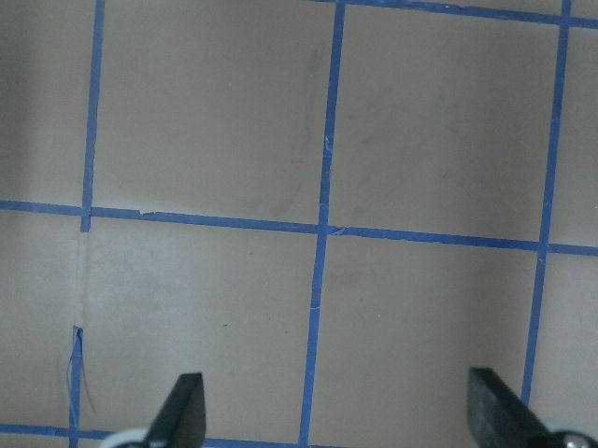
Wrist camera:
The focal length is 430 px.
**Work out how far the surface at (58, 184) is from the camera's viewpoint. Measure in m. Answer in a sentence.**
The z-distance from the camera to the surface at (58, 184) is 0.45 meters.

**Looking at this photo, what's the depth of the surface at (548, 345)? Measure in m. Answer in a sentence.**
The surface at (548, 345) lies at roughly 0.47 meters from the camera.

**Is the surface at (263, 70) less than 0.2 meters away from where the picture was taken? Reply YES or NO.**
NO.

**What distance separates the surface at (283, 390) from the camera? Measure in m. Answer in a sentence.**
In this image, the depth of the surface at (283, 390) is roughly 0.47 meters.

**Depth estimate for the surface at (89, 398), please. Measure in m. Answer in a sentence.**
Along the camera's viewing axis, the surface at (89, 398) is 0.46 meters out.

